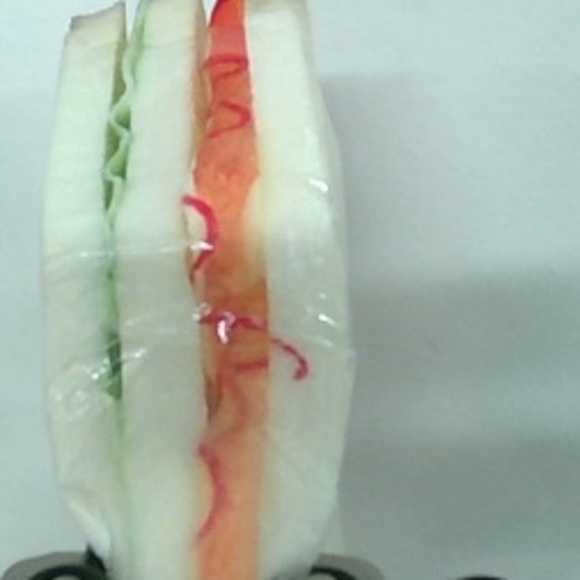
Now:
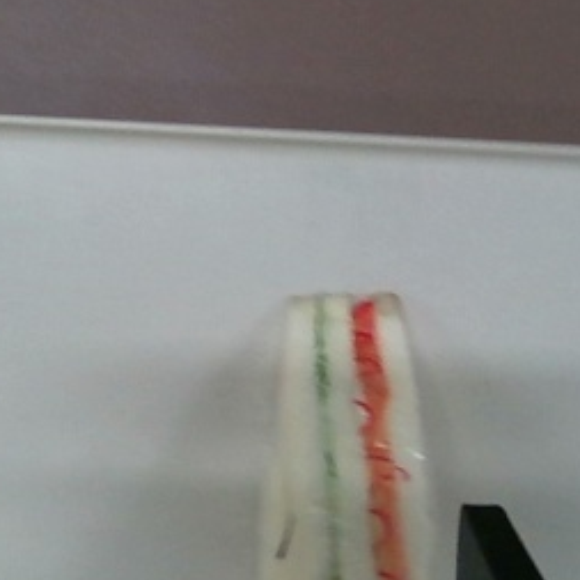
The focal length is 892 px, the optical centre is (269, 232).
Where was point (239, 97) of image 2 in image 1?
out of view
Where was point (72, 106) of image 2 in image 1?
out of view
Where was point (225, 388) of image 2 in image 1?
hidden
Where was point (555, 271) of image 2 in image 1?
out of view
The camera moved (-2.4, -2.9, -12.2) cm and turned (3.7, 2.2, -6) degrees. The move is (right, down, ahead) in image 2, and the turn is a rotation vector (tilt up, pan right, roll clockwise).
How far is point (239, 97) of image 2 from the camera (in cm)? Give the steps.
Match in image 1: out of view, so can't triangulate
Estimated depth ≈ 38.4 cm
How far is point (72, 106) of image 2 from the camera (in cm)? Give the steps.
Match in image 1: out of view, so can't triangulate
Estimated depth ≈ 38.0 cm
